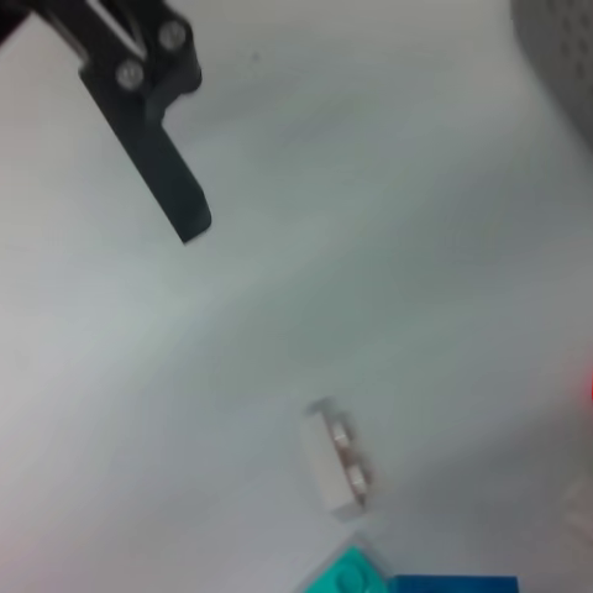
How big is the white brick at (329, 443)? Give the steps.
Real size ≈ 4.2 cm
Edge pixels: (313, 404), (359, 514)
Size in the image = sqrt((359 - 313)^2 + (514 - 404)^2) = 119 px
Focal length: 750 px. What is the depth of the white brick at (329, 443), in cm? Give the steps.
Distance from the camera = focal length * real size / size in the image = 750 * 4.2 / 119 = 26.5 cm
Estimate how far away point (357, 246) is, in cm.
28.9
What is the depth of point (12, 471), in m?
0.292
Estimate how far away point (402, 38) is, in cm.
32.5
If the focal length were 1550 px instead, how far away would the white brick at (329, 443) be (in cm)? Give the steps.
Distance from the camera = focal length * real size / size in the image = 1550 * 4.2 / 119 = 54.7 cm
